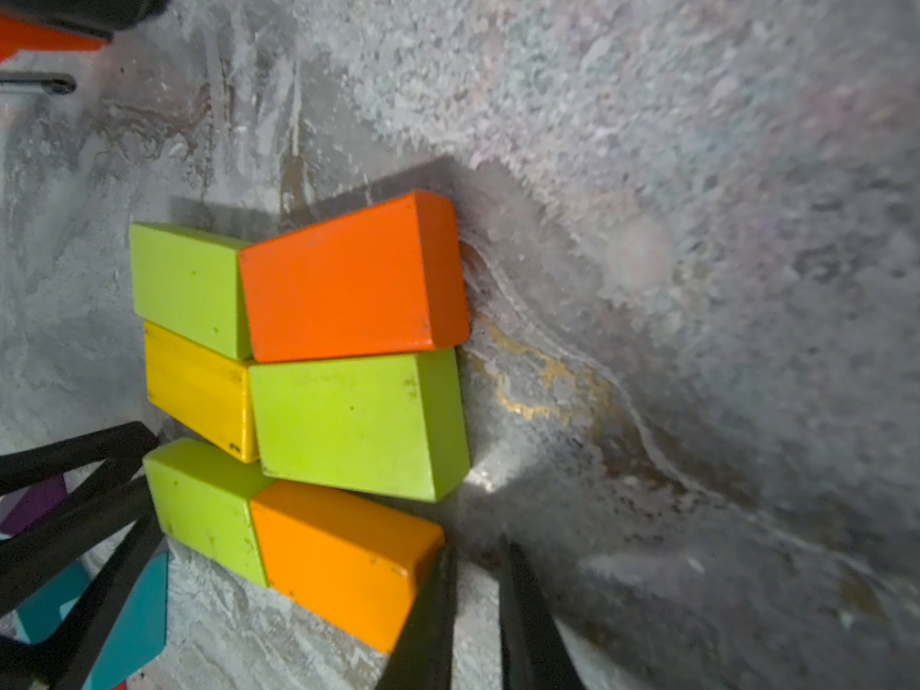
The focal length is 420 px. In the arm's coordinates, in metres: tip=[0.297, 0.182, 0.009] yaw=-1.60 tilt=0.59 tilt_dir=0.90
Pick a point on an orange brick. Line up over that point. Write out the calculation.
Orange brick: pixel (343, 562)
Where the gripper would land: (490, 562)
Offset right in the image ≈ -0.029 m
Offset up in the image ≈ 0.000 m
Image right, in the arm's axes = (cos(yaw), sin(yaw)) = (cos(-1.60), sin(-1.60)) = (-0.029, -1.000)
Image up, in the arm's axes = (-sin(yaw), cos(yaw)) = (1.000, -0.029)
Move = offset right · image right + offset up · image up = -0.029 · (-0.029, -1.000) + 0.000 · (1.000, -0.029) = (0.001, 0.029) m
Target = tip + move = (0.297, 0.182) + (0.001, 0.029) = (0.298, 0.211) m
Length of the move = √(0.001² + 0.029²) = 0.029 m
Lined up to begin with (within 0.02 m)? 0.029 ≥ 0.02, so no
